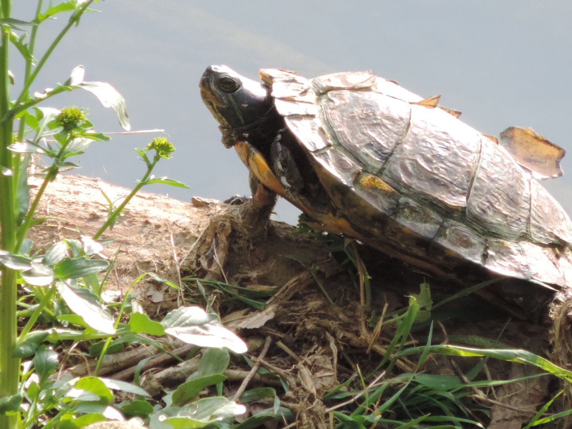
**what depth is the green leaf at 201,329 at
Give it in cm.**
That's 36.5 cm.

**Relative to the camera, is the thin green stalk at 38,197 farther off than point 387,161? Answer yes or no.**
no

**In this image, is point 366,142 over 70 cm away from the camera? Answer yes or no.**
no

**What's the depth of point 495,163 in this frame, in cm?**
Maybe 53.9 cm.

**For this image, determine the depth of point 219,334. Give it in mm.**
Estimated at 363 mm.

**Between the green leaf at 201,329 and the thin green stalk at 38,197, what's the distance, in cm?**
I get 10.5 cm.

